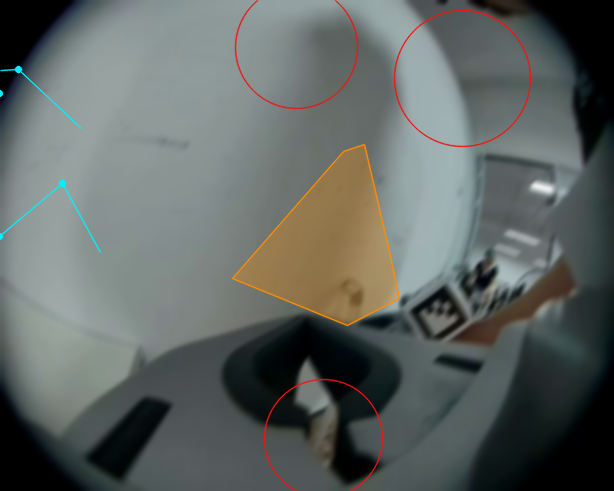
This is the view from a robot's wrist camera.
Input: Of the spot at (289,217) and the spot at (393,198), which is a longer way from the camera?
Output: the spot at (393,198)
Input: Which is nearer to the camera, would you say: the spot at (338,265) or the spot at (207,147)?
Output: the spot at (207,147)
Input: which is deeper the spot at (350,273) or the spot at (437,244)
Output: the spot at (437,244)
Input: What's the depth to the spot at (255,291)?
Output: roughly 164 millimeters
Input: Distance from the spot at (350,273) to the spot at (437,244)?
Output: roughly 533 millimeters
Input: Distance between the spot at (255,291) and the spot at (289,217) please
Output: roughly 96 millimeters
